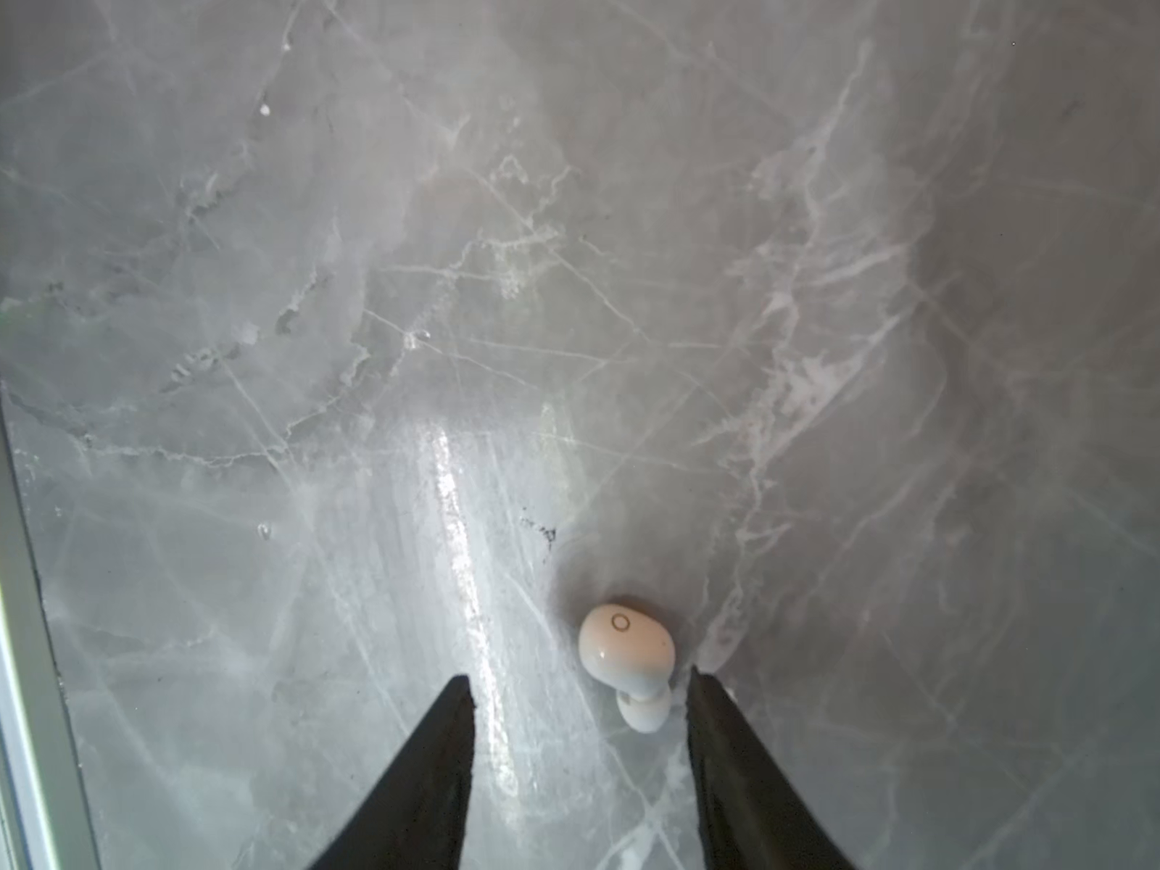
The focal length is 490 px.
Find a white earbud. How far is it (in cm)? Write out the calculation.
Location: (624, 641)
Opposite edges: (594, 609), (670, 707)
Span in the image = √((670 − 594)² + (707 − 609)²) = 124 px
Physical span ≈ 2.7 cm
Distance from the camera = focal length × physical span ÷ span in the image = 490 × 2.7 ÷ 124 = 10.7 cm
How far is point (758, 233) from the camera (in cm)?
10.8
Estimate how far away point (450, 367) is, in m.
0.12
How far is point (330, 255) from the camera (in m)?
0.13
